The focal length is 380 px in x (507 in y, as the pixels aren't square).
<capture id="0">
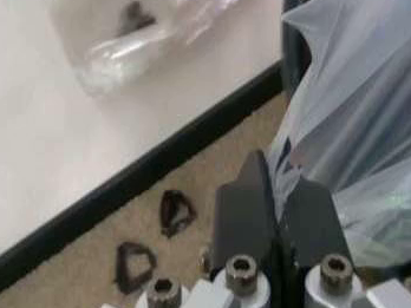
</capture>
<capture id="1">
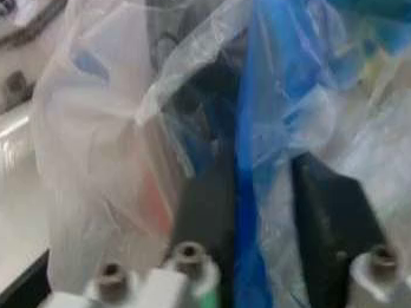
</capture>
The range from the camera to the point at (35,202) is 508 millimetres.
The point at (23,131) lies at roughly 414 millimetres from the camera.
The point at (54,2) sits 401 millimetres from the camera.
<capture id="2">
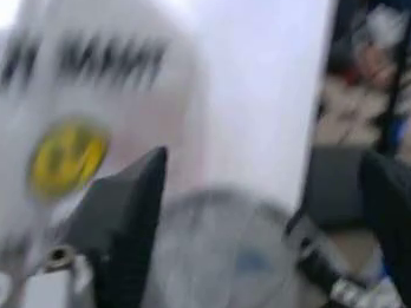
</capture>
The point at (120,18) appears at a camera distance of 450 millimetres.
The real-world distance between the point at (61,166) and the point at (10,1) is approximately 136 millimetres.
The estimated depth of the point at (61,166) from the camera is 437 millimetres.
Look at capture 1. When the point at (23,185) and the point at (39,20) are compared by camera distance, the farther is the point at (23,185).
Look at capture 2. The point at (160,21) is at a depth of 472 millimetres.
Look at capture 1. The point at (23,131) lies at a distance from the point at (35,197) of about 113 millimetres.
